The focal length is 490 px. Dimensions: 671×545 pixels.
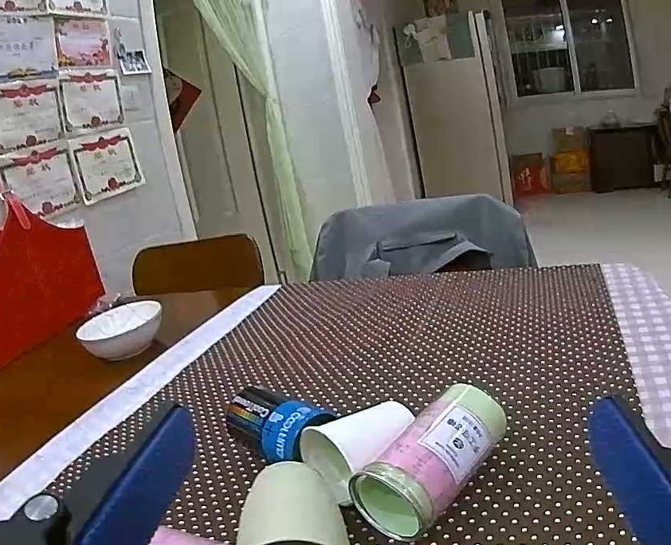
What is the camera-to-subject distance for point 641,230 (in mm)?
2910

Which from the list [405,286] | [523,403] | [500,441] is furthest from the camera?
[405,286]

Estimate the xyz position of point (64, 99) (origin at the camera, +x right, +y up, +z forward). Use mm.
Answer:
(-838, 512, 1273)

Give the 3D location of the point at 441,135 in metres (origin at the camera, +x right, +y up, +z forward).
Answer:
(0.833, 1.100, 3.788)

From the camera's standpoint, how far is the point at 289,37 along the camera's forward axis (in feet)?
7.879

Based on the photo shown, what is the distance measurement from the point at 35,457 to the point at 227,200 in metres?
2.224

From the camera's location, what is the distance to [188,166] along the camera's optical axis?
2583mm

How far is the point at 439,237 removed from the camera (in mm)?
1095

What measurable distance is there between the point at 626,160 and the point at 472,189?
5.245 feet

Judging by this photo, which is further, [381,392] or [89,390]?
[89,390]

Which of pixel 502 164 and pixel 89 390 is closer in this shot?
pixel 89 390

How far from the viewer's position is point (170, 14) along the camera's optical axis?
2.321 m

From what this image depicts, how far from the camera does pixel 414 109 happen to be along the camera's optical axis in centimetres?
378.6

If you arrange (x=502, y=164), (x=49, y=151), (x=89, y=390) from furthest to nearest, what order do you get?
1. (x=502, y=164)
2. (x=49, y=151)
3. (x=89, y=390)

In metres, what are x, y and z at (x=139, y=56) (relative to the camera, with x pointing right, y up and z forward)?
(-0.735, 0.778, 1.580)

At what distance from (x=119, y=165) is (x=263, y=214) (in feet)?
3.984

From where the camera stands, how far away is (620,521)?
279 millimetres

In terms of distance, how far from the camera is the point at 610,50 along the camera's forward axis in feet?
13.037

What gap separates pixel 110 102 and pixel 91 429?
4.076 ft

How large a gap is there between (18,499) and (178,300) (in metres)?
0.657

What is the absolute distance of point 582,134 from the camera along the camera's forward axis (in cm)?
420.9

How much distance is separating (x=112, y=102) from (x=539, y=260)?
8.097 feet

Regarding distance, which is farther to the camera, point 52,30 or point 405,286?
point 52,30
